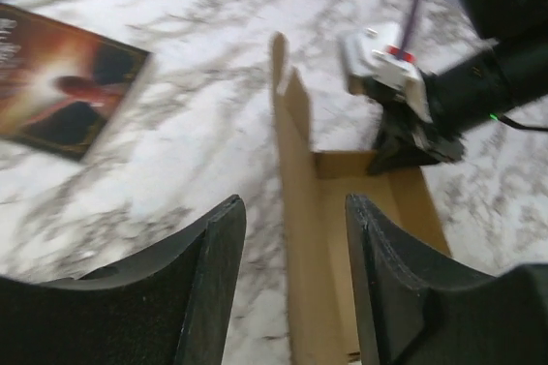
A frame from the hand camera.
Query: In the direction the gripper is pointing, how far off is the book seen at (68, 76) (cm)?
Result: 23.5 cm.
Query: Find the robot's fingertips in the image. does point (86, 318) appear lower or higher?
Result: Lower.
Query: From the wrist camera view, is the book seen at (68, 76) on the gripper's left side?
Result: Yes.
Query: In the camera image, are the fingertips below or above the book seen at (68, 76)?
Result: Below.
